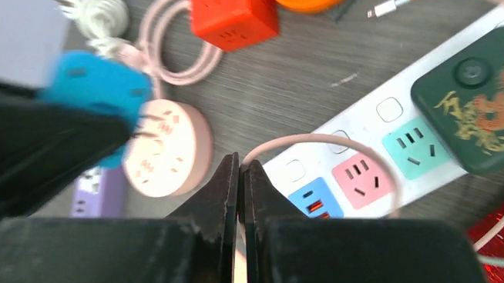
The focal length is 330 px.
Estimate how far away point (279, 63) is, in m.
0.313
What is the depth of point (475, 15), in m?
0.238
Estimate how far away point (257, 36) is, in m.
0.307
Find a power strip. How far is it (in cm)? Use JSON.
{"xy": [102, 184], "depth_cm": 37.6}
